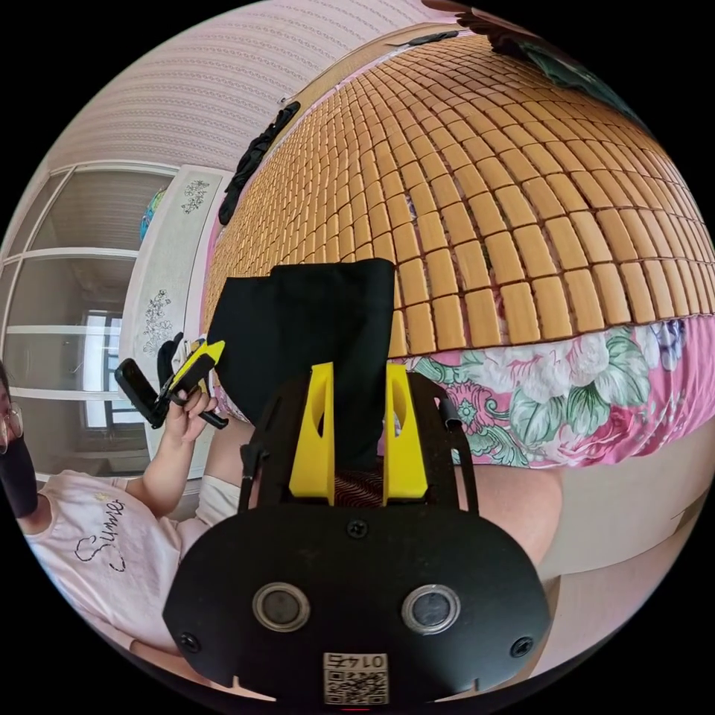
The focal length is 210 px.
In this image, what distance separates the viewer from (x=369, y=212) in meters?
0.198

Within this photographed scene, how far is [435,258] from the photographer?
0.505ft

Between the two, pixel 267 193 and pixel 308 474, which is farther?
pixel 267 193

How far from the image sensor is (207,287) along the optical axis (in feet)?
3.220

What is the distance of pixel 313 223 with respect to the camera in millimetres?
274

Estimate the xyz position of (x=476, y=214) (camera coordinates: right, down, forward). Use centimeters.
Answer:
(9.5, -12.1, 12.7)

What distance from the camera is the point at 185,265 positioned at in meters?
1.010

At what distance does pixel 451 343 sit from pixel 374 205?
177 millimetres

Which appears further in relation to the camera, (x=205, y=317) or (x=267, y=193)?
(x=205, y=317)

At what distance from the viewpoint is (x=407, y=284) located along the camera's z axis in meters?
0.171

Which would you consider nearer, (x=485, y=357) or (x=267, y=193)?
(x=485, y=357)

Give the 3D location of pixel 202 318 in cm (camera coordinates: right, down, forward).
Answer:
(-94.0, -27.4, 102.0)

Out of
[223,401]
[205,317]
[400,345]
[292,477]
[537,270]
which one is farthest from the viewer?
[205,317]

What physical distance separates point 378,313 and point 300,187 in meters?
0.366

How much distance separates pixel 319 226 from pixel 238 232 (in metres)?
0.548

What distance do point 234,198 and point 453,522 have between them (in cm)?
130.3

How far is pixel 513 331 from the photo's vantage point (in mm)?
118

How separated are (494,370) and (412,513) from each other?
12.2 cm

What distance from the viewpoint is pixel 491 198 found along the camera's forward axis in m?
0.117

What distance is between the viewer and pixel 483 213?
0.123 meters

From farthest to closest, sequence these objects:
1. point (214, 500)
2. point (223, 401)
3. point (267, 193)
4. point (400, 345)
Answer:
point (223, 401) → point (267, 193) → point (214, 500) → point (400, 345)

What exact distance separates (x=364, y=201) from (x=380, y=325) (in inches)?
6.53

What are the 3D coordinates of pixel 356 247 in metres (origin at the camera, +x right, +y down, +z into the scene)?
(-0.004, -0.130, 0.213)
